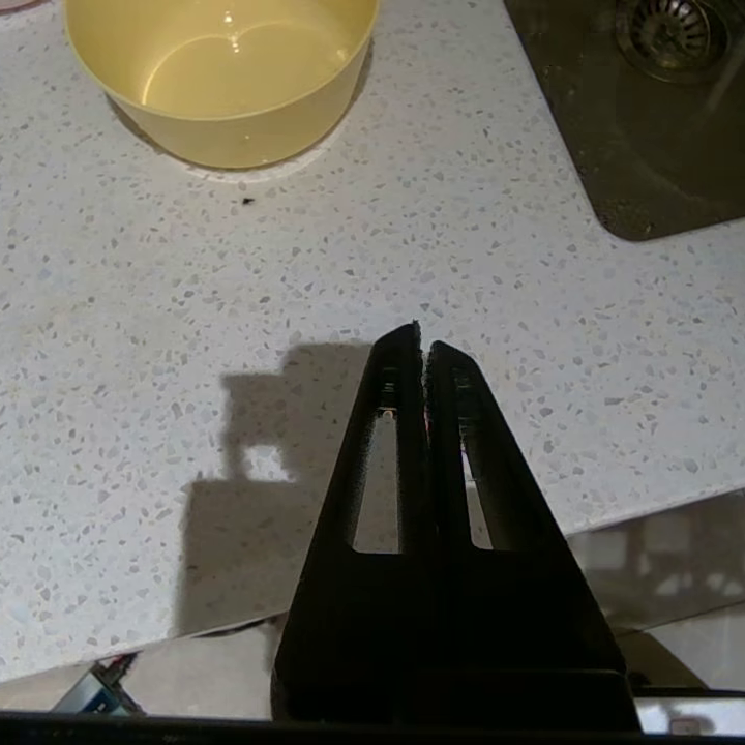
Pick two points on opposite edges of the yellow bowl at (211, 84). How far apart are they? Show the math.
Physical size ≈ 10.2 cm
Edge pixels: (100, 84), (355, 84)
Size in the image = 355 − 100 = 255 px
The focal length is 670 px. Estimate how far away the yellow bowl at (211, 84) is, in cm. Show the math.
Depth = focal length × physical size ÷ size in the image = 670 × 10.2 ÷ 255 = 26.8 cm
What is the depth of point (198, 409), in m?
0.250
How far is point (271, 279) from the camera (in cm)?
26.6
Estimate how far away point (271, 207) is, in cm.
27.6
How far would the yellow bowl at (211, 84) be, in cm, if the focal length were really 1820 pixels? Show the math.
Depth = focal length × physical size ÷ size in the image = 1820 × 10.2 ÷ 255 = 72.8 cm
